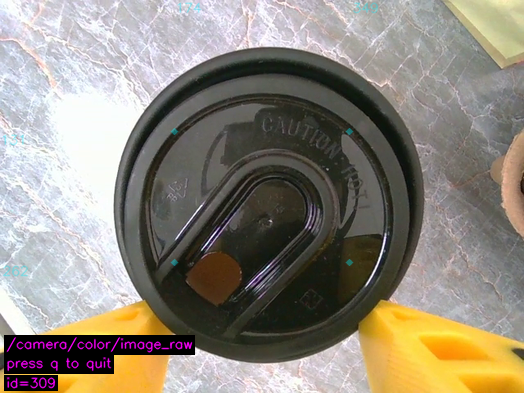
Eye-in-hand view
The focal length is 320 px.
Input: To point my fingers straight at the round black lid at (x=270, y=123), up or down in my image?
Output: up
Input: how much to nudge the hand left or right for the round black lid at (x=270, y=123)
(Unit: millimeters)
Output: right by 1
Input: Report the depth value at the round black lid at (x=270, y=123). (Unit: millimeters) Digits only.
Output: 79
